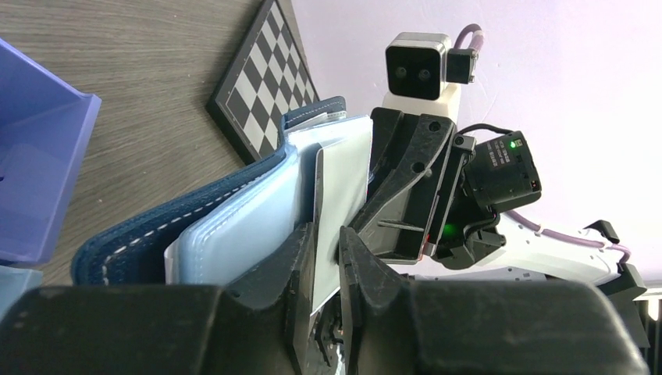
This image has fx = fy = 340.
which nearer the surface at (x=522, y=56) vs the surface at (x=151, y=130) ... the surface at (x=151, y=130)
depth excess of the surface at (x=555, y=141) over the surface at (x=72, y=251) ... 514 millimeters
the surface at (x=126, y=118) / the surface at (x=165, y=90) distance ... 57 millimeters
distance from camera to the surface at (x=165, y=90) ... 296 millimeters
